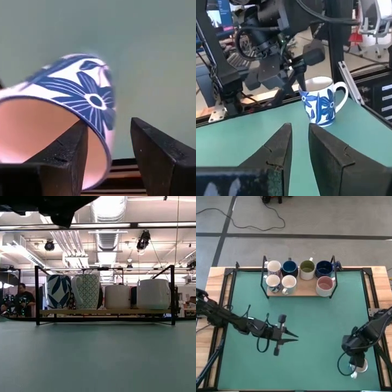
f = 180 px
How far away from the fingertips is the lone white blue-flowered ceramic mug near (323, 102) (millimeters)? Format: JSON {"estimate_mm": 301}
